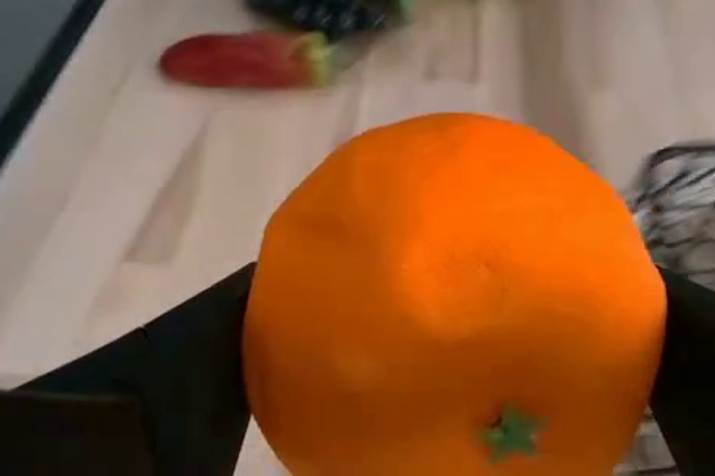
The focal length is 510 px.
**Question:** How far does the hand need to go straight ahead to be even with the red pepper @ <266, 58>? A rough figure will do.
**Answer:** Approximately 0.27m

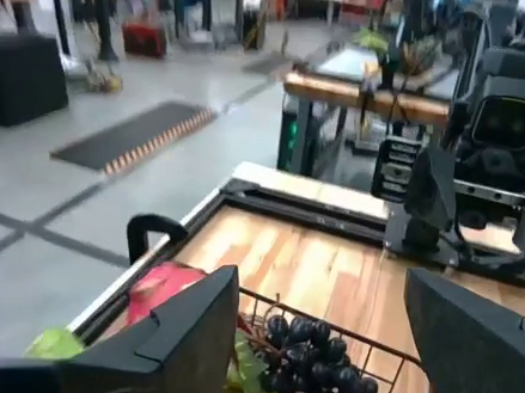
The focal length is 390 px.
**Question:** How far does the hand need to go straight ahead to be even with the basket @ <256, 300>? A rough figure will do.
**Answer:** Approximately 0.35m

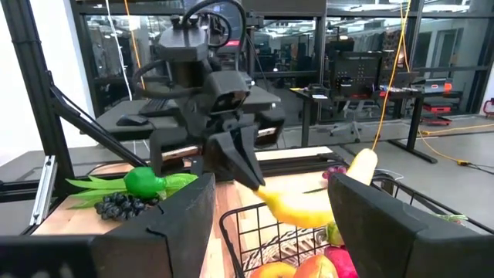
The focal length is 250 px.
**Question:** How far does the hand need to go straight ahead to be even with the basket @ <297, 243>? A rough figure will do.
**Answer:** Approximately 0.24m

